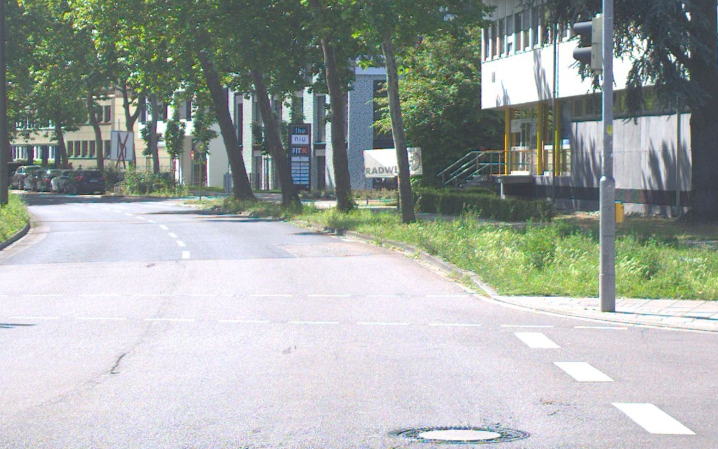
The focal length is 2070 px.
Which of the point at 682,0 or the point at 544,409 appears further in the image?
the point at 682,0

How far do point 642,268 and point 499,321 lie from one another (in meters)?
4.94

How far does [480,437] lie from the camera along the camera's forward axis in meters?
11.2

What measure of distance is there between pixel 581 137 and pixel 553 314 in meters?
54.4

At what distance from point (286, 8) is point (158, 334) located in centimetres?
4734

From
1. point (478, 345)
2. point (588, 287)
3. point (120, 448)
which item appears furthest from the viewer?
point (588, 287)

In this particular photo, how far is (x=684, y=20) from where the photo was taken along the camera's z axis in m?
43.2

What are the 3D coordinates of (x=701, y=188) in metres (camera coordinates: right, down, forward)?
(9.71, -1.01, 58.51)

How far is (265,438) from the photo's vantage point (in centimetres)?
1112

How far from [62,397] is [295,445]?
2.64 metres

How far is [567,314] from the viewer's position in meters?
20.7

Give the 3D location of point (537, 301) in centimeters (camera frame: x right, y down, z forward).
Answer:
(192, 82, 2229)

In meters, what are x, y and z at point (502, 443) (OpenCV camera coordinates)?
(0.76, 1.15, 10.96)

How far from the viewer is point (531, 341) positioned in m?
17.8

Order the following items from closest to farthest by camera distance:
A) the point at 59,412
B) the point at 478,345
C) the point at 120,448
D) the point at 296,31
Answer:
the point at 120,448, the point at 59,412, the point at 478,345, the point at 296,31

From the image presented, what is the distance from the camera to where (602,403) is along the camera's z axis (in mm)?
12905

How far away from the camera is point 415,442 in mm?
10979

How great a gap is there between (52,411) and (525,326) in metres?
7.92

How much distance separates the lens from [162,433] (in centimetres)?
1141

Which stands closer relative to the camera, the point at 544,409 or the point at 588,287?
the point at 544,409

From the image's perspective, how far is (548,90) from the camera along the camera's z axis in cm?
7603

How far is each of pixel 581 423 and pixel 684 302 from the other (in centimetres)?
1099

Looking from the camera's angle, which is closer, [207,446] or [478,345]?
[207,446]
